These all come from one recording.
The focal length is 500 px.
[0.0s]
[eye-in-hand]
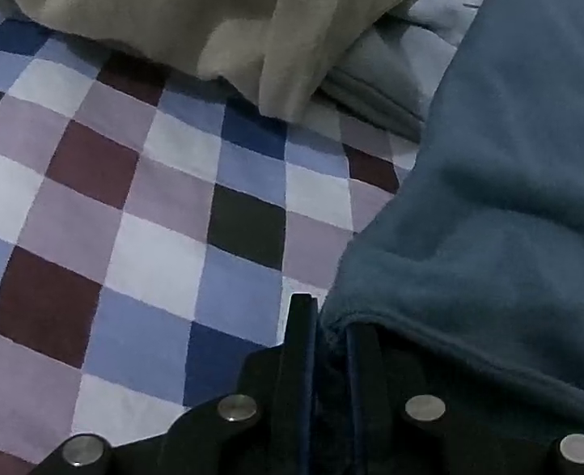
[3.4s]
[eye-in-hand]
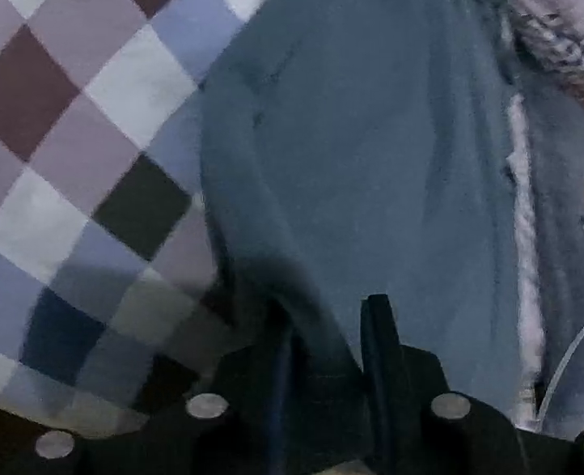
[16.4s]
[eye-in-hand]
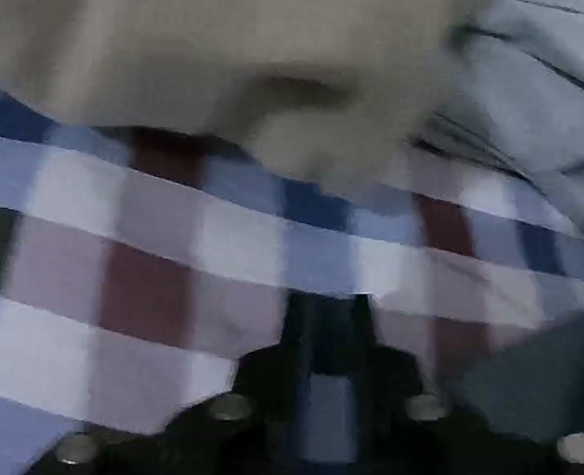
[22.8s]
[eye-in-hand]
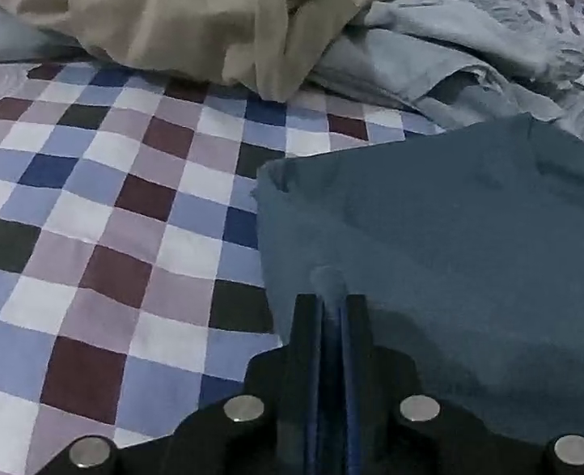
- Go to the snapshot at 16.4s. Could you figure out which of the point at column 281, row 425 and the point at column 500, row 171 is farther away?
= point at column 500, row 171
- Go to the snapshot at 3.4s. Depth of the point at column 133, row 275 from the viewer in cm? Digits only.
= 15.0
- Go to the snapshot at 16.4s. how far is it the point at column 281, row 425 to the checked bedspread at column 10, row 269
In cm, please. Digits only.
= 7.7
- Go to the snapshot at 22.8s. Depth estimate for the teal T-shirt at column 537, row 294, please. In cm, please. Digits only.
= 21.2
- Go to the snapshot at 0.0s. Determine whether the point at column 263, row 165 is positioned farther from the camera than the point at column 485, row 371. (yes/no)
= yes
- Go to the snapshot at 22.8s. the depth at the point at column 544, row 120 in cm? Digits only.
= 29.5
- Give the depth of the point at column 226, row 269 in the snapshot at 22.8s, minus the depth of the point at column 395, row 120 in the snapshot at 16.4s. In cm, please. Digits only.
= 9.6
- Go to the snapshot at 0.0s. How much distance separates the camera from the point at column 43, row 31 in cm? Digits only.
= 16.0
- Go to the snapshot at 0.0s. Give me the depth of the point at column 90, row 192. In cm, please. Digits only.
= 13.1
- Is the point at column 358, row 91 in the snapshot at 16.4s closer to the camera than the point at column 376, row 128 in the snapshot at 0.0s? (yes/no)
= yes
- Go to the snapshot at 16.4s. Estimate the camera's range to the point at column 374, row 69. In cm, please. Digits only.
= 9.2
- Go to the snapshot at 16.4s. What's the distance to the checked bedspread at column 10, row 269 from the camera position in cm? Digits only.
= 11.1
